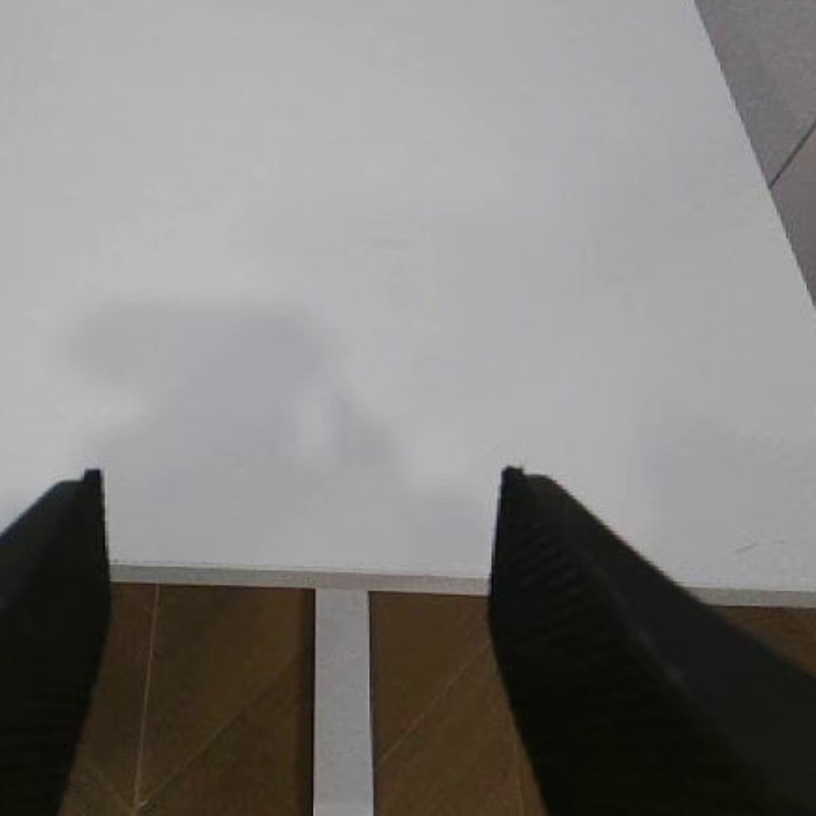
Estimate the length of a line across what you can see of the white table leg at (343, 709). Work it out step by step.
True span ≈ 6.9 cm
Endpoints: (314, 709), (372, 709)
Span in pixels = 372 - 314 = 58 px
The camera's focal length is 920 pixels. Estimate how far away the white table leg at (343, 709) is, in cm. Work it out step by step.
Distance = focal length × true span / span in pixels = 920 × 6.9 / 58 = 109.4 cm
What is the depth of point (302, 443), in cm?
34.6
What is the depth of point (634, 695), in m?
0.079
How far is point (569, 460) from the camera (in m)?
0.353
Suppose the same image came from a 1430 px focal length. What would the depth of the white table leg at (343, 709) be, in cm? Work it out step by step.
Distance = focal length × true span / span in pixels = 1430 × 6.9 / 58 = 170.1 cm
